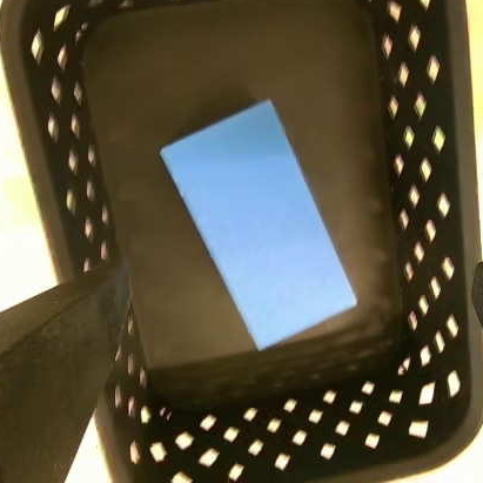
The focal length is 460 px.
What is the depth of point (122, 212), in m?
0.195
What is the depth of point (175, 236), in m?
0.199
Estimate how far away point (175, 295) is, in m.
0.204
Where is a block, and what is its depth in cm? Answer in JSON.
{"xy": [257, 223], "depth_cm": 15.8}
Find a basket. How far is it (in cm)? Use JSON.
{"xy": [449, 213], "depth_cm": 16.2}
